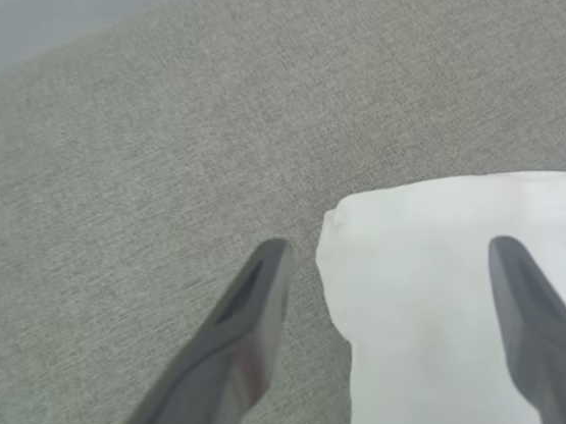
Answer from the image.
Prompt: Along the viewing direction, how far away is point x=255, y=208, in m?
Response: Approximately 0.215 meters

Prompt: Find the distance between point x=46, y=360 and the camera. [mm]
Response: Approximately 211 millimeters

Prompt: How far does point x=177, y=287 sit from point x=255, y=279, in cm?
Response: Approximately 11.9 centimeters

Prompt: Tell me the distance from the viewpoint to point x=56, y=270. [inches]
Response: Approximately 8.9 inches

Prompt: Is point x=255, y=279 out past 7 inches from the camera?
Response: No

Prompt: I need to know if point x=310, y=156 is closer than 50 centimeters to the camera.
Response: Yes

